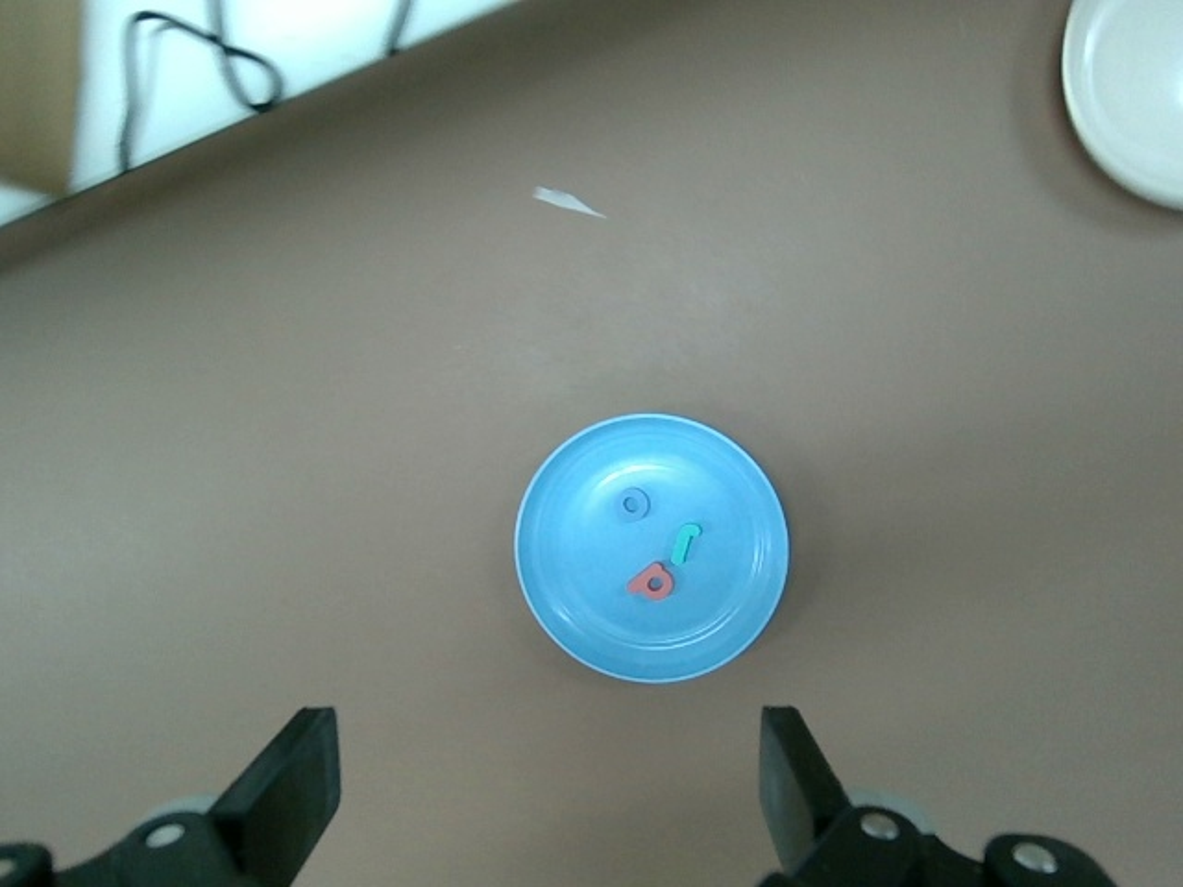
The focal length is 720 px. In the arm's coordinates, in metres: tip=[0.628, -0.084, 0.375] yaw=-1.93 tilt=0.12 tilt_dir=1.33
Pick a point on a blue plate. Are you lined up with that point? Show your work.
Blue plate: pixel (592, 631)
Where the gripper would land: (646, 483)
Gap right in the image ≈ -0.041 m
Gap up in the image ≈ -0.110 m
Image right, in the arm's axes = (cos(yaw), sin(yaw)) = (cos(-1.93), sin(-1.93)) = (-0.352, -0.936)
Image up, in the arm's axes = (-sin(yaw), cos(yaw)) = (0.936, -0.352)
Move = gap right · image right + gap up · image up = -0.041 · (-0.352, -0.936) + (-0.110) · (0.936, -0.352) = (-0.089, 0.077) m
Goal = tip + move = (0.628, -0.084) + (-0.089, 0.077) = (0.539, -0.007) m
Distance to move = √((-0.089)² + 0.077²) = 0.118 m
Lined up (within 0.02 m)? 0.118 ≥ 0.02, so no
